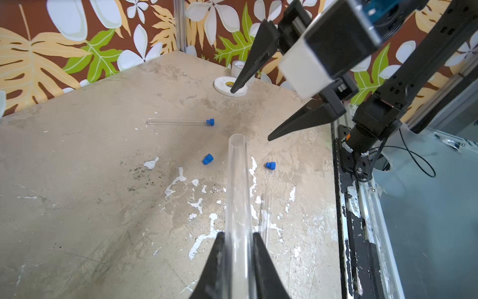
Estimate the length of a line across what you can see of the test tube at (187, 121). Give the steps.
True size ≈ 16.5 cm
Opposite edges: (147, 121), (214, 122)
Apparent size = √((214 − 147)² + (122 − 121)²) = 67 px
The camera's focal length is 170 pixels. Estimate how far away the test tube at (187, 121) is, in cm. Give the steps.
Depth = focal length × true size / apparent size = 170 × 16.5 / 67 = 41.9 cm
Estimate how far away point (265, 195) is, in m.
0.334
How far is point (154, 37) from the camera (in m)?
0.669
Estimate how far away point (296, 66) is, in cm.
10.2
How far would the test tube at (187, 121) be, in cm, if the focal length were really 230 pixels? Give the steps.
Depth = focal length × true size / apparent size = 230 × 16.5 / 67 = 56.6 cm
